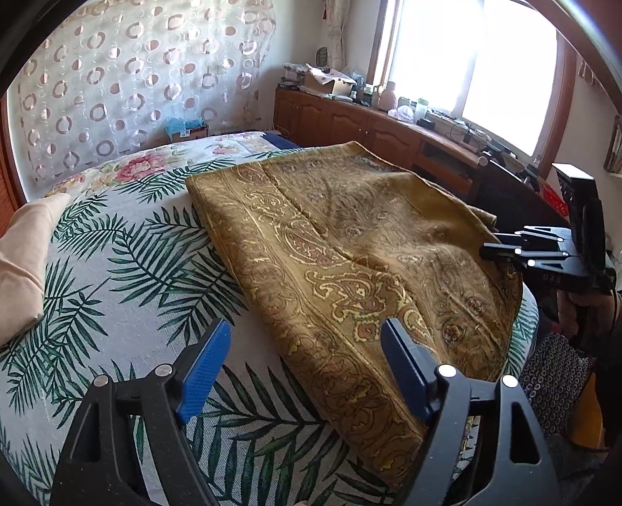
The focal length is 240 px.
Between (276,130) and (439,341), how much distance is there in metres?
2.332

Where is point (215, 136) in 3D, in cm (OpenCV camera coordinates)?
(-53.4, -74.5, 122.7)

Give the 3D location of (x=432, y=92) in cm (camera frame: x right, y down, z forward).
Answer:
(93.3, -123.7, 124.6)

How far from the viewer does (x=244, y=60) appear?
1.424m

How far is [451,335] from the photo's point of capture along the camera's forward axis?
0.147m

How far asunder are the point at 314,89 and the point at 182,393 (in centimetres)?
200.6

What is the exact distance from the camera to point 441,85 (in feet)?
3.827

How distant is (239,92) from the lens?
1.617 m

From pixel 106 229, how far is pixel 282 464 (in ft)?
0.914

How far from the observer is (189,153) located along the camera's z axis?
39.57 inches

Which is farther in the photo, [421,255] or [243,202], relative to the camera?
[243,202]

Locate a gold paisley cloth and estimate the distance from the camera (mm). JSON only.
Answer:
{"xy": [350, 249], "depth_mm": 203}

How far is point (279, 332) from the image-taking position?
139 millimetres

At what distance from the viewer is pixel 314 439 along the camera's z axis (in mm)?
110

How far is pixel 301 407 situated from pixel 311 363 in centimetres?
3.1

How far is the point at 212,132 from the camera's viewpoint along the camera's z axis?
172.2cm

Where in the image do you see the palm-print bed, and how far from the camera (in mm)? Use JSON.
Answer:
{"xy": [128, 249], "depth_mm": 187}

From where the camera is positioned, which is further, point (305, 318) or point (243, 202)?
point (243, 202)
